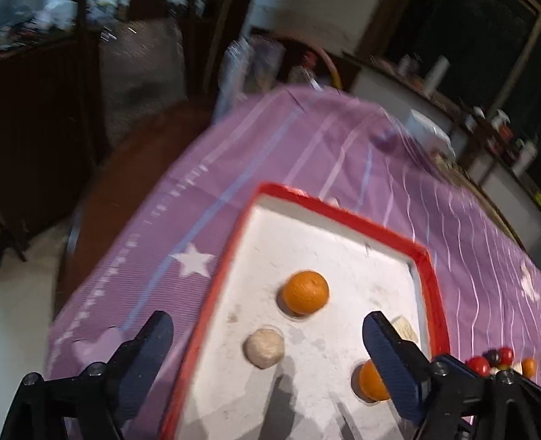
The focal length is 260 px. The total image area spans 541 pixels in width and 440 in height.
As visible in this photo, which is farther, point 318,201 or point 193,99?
point 193,99

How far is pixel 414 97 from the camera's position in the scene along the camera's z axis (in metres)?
1.29

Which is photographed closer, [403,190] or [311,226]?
[311,226]

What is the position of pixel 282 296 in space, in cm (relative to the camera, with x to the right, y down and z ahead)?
(1.0, 6.0, 20.0)

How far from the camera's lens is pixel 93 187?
0.26 meters

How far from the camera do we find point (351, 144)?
0.39 metres

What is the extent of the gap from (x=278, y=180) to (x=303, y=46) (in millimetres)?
1543

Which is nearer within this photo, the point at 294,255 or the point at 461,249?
the point at 294,255

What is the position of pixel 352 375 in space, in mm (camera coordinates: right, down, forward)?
(63, 117, 167)

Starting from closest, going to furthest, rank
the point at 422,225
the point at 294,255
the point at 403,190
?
the point at 294,255 < the point at 422,225 < the point at 403,190

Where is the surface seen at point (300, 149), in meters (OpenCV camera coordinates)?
(0.037, -0.088, 0.317)

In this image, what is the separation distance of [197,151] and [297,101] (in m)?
0.16

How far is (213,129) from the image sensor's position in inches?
11.97

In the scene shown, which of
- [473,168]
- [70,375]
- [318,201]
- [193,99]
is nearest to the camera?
[70,375]

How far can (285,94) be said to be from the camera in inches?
13.26

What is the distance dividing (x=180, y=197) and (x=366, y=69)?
157.4cm

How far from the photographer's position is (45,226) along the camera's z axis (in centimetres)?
88.1

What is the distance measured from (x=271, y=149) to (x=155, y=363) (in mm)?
272

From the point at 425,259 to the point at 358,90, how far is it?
4.946 feet

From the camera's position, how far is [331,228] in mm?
262

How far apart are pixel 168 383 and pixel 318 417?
0.10 metres

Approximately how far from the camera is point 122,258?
0.19m

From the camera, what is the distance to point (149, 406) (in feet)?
0.40
